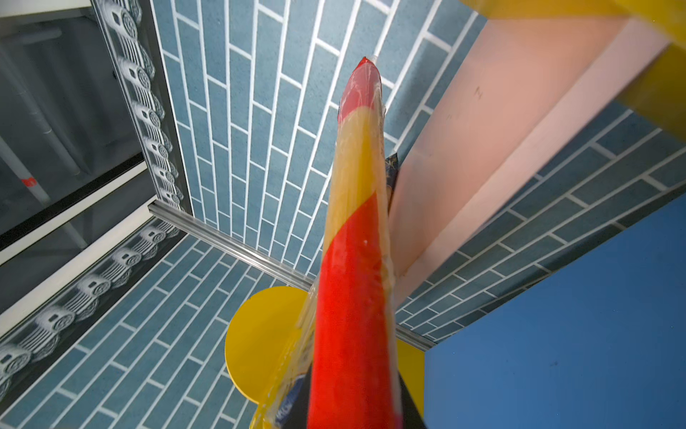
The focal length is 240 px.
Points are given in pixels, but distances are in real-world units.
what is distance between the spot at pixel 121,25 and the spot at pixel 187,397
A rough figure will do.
~65cm
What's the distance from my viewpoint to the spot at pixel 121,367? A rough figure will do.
About 50cm from the camera.
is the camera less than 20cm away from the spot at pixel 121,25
no
